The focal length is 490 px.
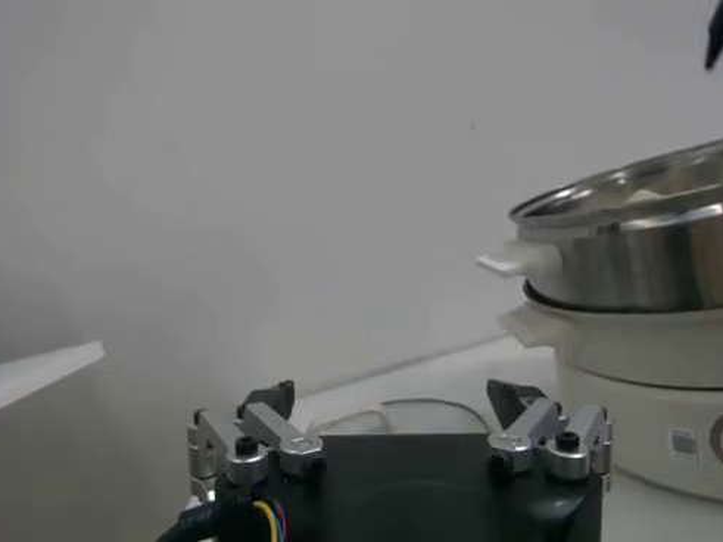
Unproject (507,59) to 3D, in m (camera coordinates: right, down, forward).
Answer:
(0.212, -0.306, 0.700)

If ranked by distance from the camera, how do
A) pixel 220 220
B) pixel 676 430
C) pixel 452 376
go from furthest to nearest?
pixel 220 220, pixel 452 376, pixel 676 430

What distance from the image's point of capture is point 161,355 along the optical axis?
2.522 feet

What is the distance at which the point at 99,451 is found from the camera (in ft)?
2.614

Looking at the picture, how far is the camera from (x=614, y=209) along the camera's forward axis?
0.313 meters

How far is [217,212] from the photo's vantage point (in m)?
0.731

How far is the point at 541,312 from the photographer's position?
398 millimetres

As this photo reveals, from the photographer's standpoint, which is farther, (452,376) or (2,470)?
(2,470)

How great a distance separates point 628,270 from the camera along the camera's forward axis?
1.033ft

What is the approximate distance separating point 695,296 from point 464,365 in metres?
0.428

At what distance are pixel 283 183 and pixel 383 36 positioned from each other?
255 mm

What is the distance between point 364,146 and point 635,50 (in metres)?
0.421

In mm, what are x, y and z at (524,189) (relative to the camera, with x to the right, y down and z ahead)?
(249, -124, 733)

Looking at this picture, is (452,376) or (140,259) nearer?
(452,376)

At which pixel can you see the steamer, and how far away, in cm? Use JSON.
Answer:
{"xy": [686, 243], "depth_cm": 28.5}

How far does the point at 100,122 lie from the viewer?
70.5 centimetres

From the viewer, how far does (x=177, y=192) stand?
725 mm

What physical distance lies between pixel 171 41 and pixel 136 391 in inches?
21.00
